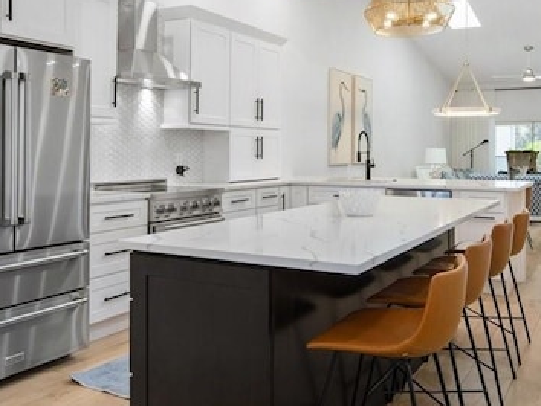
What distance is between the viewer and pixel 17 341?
330 cm

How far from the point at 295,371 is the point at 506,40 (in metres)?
10.5

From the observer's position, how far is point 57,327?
350cm

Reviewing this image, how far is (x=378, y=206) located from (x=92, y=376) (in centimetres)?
180

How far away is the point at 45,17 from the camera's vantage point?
3499 millimetres

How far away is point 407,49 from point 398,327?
9.61m

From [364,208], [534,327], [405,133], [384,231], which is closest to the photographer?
[384,231]

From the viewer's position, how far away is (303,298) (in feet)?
6.75

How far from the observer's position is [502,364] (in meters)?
3.32

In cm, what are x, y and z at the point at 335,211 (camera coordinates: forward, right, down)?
(315, 34, 5)

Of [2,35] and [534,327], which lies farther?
[534,327]

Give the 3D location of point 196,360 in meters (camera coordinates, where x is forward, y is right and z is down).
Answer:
(2.04, -0.24, 0.53)

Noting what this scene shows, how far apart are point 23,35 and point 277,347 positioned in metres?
2.39

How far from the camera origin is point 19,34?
11.1ft

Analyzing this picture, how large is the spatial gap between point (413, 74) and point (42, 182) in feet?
29.6

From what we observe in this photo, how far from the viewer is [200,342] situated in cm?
202

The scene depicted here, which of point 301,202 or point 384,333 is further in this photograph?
point 301,202

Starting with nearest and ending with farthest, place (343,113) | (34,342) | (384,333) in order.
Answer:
1. (384,333)
2. (34,342)
3. (343,113)

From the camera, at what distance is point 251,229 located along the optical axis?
2458mm

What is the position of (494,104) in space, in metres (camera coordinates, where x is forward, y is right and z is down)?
(14.31, 5.43, -2.39)

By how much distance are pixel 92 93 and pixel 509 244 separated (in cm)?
299

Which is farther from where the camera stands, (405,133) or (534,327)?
(405,133)

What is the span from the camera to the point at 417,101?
37.6 feet
